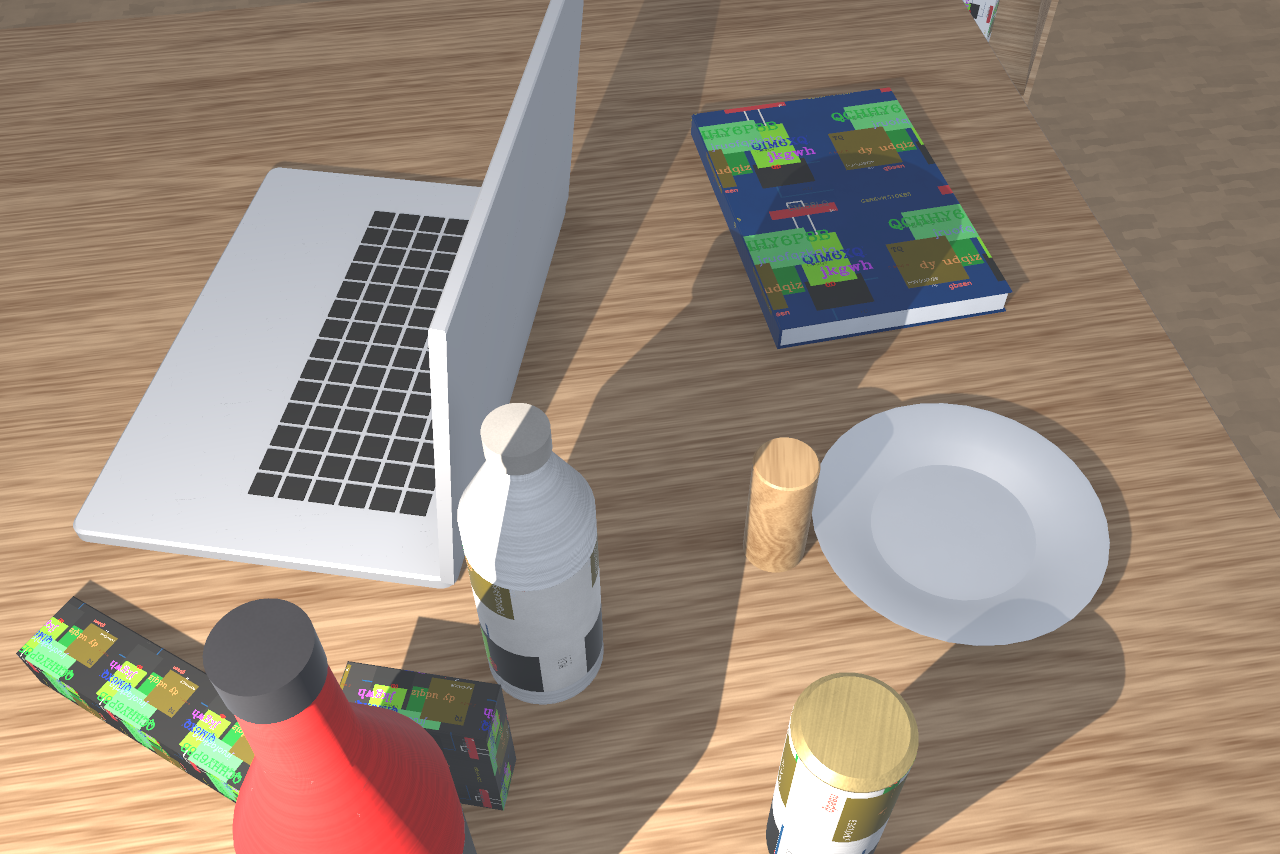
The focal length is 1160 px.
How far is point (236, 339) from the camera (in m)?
0.788
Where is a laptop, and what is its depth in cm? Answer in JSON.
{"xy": [340, 359], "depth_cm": 77.5}
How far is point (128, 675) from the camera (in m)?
0.605
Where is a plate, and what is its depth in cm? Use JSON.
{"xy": [960, 524], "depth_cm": 70.0}
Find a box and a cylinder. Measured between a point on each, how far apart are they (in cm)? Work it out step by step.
Box: at (141, 693), depth ≈ 59.9 cm
Cylinder: at (780, 503), depth ≈ 62.9 cm
Difference in the image plane ≈ 34.6 cm
Depth difference = 62.9 - 59.9 = 3.0 cm
Straight-line distance = √(difference in the image plane² + depth difference²) = √(34.6² + 3.0²) = 34.7 cm
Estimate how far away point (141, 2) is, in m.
2.427
